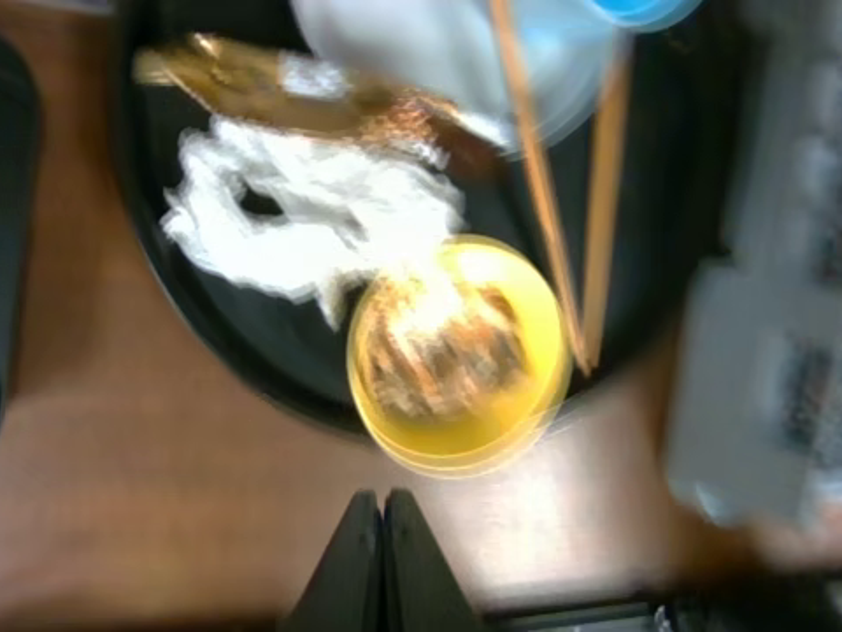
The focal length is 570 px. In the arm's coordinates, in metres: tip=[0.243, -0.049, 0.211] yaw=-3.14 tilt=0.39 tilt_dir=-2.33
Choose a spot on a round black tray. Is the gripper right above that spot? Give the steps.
Round black tray: at (269, 334)
Spot straight below the gripper: (274, 310)
Offset right in the picture ~ -0.004 m
Offset up in the picture ~ -0.014 m
Picture right, in the arm's axes = (cos(yaw), sin(yaw)) = (cos(-3.14), sin(-3.14)) = (-1.000, -0.002)
Picture up, in the arm's axes = (-sin(yaw), cos(yaw)) = (0.002, -1.000)
Move = offset right * picture right + offset up * picture up = -0.004 * (-1.000, -0.002) + (-0.014) * (0.002, -1.000) = (0.004, 0.014) m
Goal = tip + move = (0.243, -0.049) + (0.004, 0.014) = (0.247, -0.035) m
Distance to move = sqrt(0.004**2 + 0.014**2) = 0.015 m
Lined up (within 0.02 m)? 0.015 < 0.02, so yes
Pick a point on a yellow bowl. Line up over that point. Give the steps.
Yellow bowl: at (463, 441)
Spot straight below the gripper: (274, 310)
Offset right in the picture ~ 0.101 m
Offset up in the picture ~ -0.075 m
Picture right, in the arm's axes = (cos(yaw), sin(yaw)) = (cos(-3.14), sin(-3.14)) = (-1.000, -0.002)
Picture up, in the arm's axes = (-sin(yaw), cos(yaw)) = (0.002, -1.000)
Move = offset right * picture right + offset up * picture up = 0.101 * (-1.000, -0.002) + (-0.075) * (0.002, -1.000) = (-0.101, 0.075) m
Goal = tip + move = (0.243, -0.049) + (-0.101, 0.075) = (0.142, 0.026) m
Distance to move = sqrt((-0.101)**2 + 0.075**2) = 0.126 m
Already lined up (within 0.02 m)? 0.126 >= 0.02, so no
